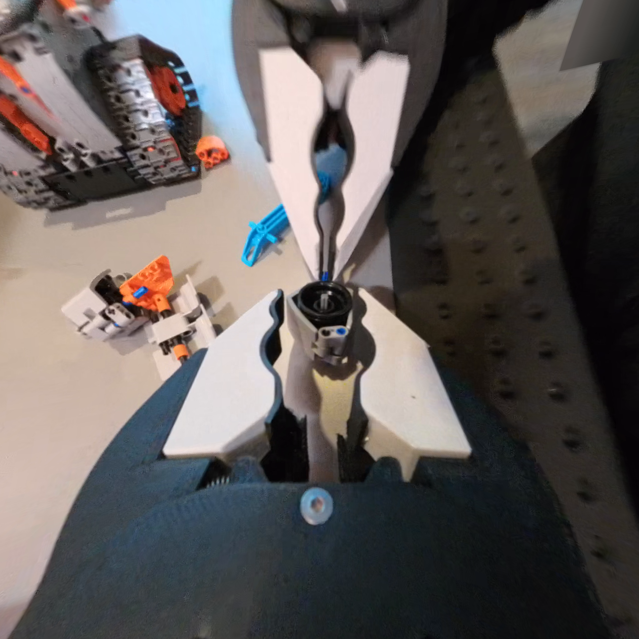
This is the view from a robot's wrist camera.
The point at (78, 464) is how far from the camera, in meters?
Somewhere near 0.171 meters.
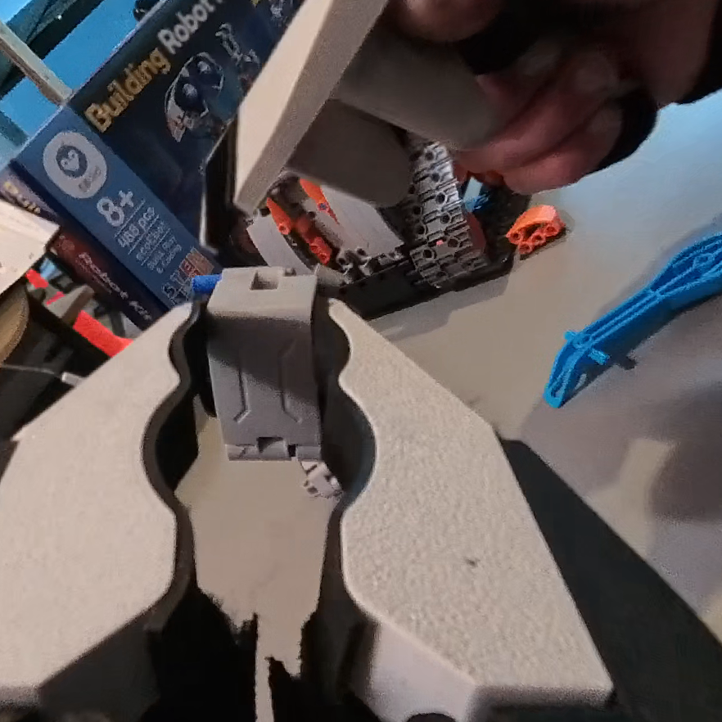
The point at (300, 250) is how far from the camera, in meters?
Somewhere near 0.409 meters.
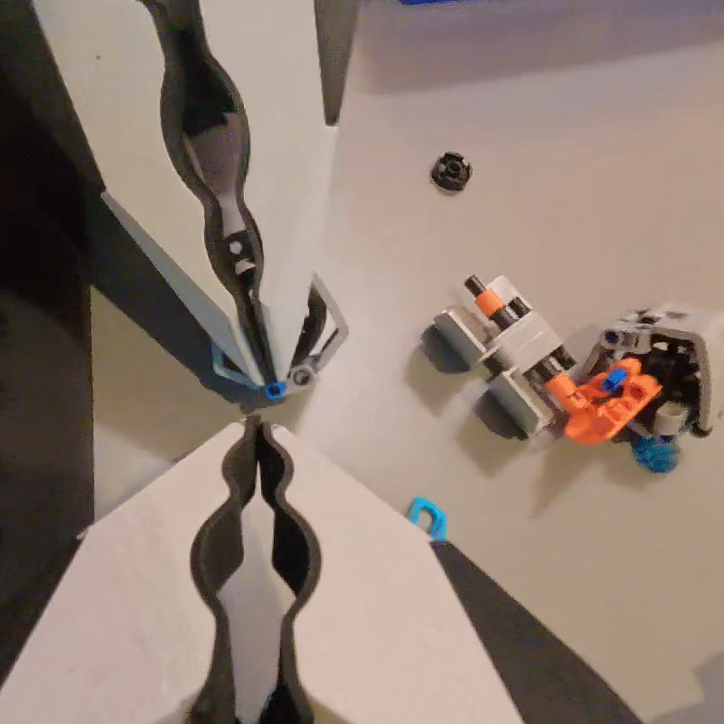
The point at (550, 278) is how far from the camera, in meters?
Somewhere near 0.273 meters.
